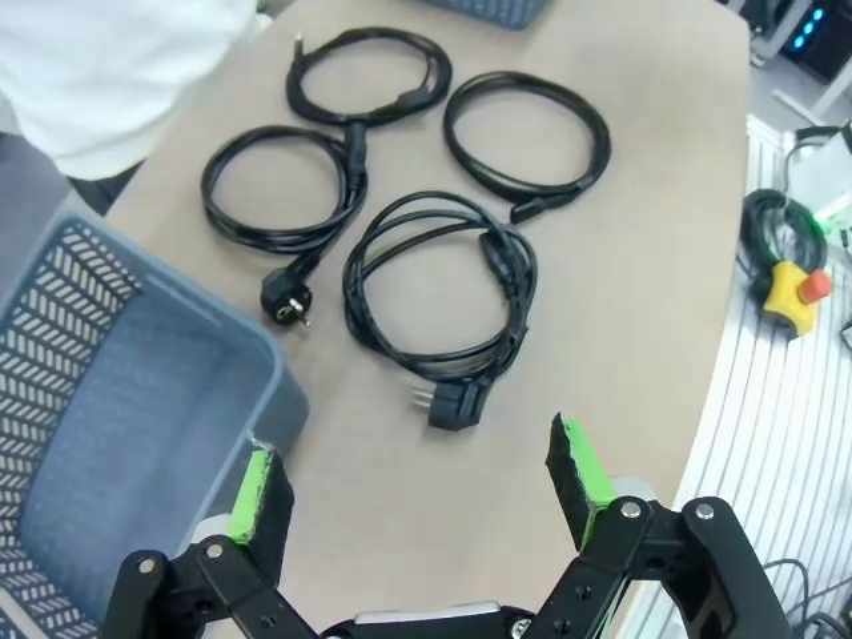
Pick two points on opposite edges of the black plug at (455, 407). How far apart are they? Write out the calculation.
Real span: about 3.4 cm
Endpoints: (452, 382), (458, 430)
Span in pixels = sqrt((458 - 452)^2 + (430 - 382)^2) = 48 px
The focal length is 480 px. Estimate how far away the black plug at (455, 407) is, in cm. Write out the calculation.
Distance = focal length * real span / span in pixels = 480 * 3.4 / 48 = 34.0 cm
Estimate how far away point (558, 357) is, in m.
0.383
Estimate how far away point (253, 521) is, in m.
0.103
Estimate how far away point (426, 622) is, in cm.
7.9
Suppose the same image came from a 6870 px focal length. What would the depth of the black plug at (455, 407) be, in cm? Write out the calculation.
Distance = focal length * real span / span in pixels = 6870 * 3.4 / 48 = 486.6 cm
